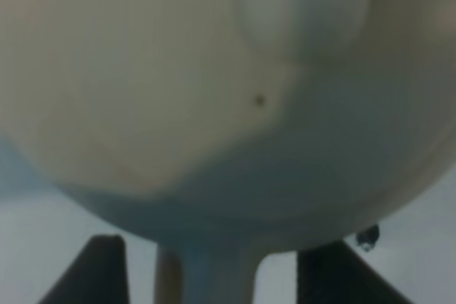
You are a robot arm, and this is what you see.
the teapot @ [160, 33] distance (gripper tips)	53 mm
